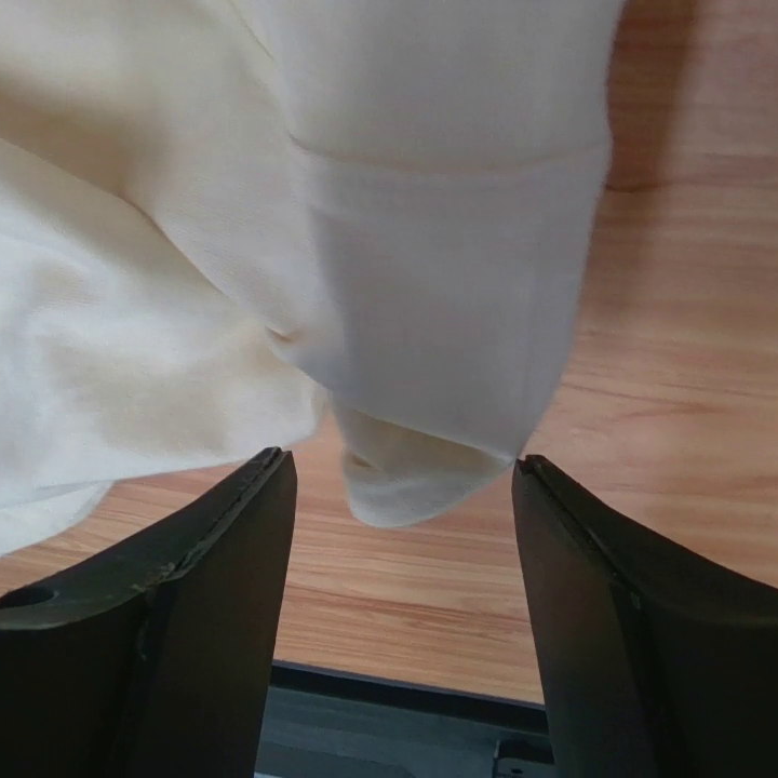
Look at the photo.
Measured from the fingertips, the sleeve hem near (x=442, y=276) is 4.4 centimeters away.
